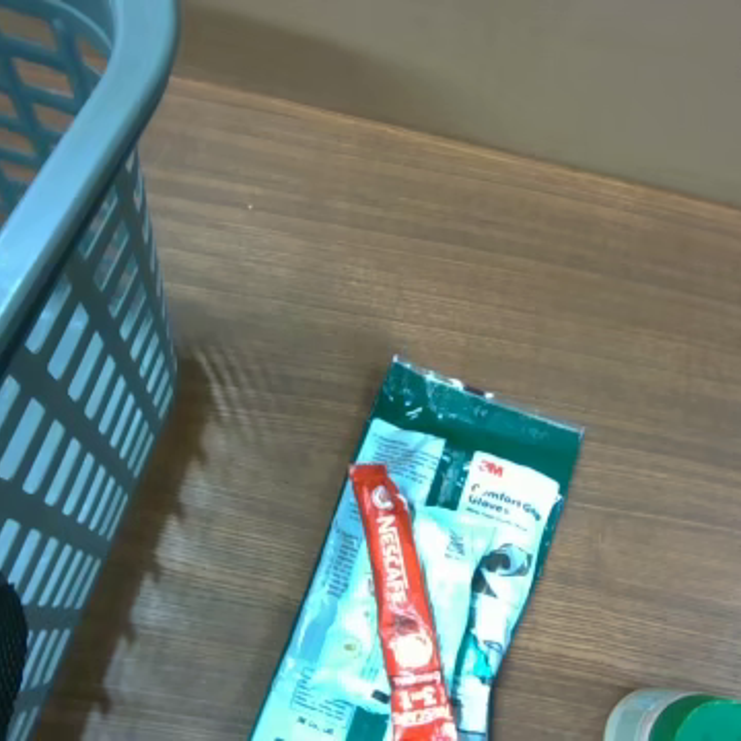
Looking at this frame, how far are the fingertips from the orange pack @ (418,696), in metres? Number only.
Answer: 0.285
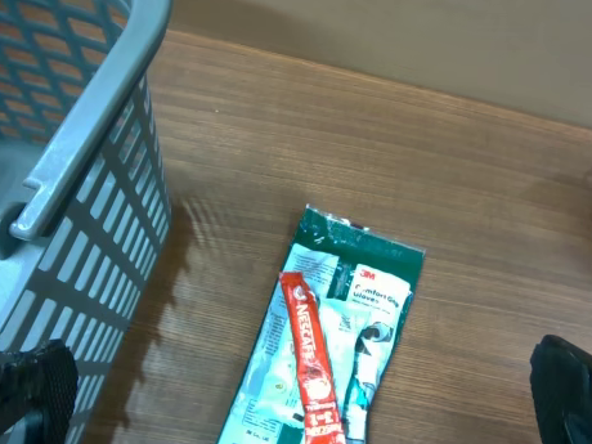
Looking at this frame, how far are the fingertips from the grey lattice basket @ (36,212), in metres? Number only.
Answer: 0.117
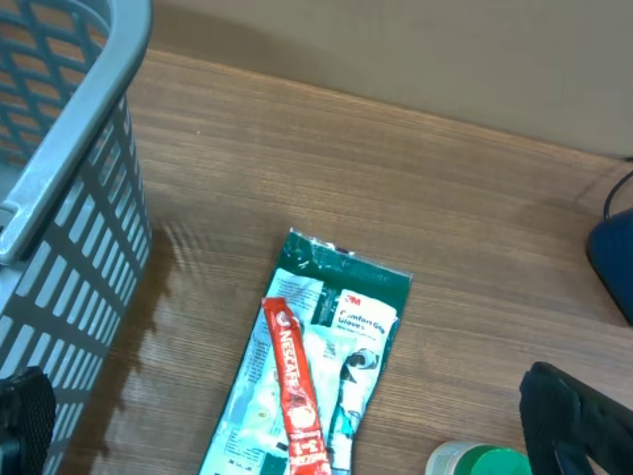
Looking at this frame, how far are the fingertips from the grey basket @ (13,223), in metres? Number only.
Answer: 0.128
